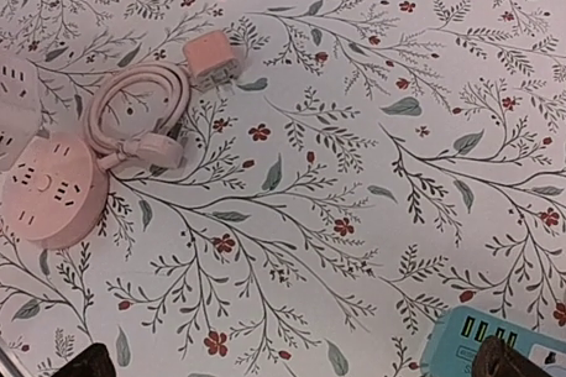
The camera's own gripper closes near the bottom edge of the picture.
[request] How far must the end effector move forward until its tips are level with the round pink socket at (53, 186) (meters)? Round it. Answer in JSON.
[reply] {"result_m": 0.21}
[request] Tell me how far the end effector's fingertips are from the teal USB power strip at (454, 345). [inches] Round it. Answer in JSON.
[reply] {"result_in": 7}
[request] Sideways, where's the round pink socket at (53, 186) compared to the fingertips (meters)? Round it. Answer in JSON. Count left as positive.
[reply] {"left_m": 0.19}
